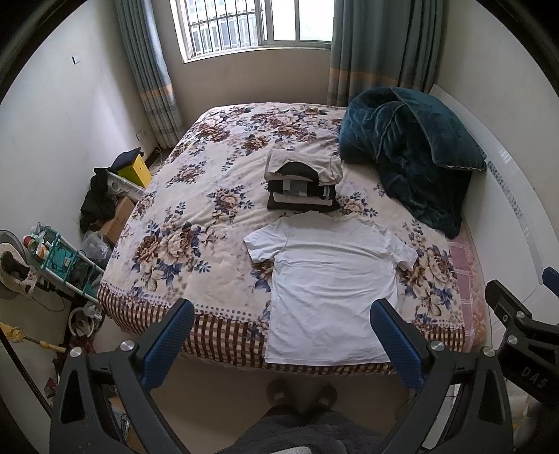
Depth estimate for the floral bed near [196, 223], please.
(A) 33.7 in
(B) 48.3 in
A
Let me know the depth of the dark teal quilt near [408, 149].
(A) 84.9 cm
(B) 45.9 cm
A
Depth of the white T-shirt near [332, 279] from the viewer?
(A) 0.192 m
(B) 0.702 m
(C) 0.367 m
B
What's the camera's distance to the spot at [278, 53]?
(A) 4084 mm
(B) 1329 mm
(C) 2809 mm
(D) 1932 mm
B
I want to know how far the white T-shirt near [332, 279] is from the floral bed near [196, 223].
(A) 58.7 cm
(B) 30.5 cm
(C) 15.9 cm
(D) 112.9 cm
A
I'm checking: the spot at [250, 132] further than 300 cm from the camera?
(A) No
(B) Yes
A
